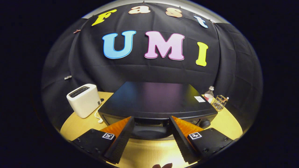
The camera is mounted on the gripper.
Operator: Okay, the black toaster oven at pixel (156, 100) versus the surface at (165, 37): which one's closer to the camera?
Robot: the black toaster oven at pixel (156, 100)
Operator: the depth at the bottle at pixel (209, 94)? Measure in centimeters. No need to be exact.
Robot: 35 centimeters
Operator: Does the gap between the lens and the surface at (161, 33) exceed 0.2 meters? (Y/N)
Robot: Y
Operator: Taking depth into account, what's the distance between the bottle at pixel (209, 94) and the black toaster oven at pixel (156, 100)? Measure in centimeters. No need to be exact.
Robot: 35 centimeters
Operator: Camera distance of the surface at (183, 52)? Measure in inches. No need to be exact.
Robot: 22 inches
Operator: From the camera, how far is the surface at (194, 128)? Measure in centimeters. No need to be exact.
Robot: 8 centimeters
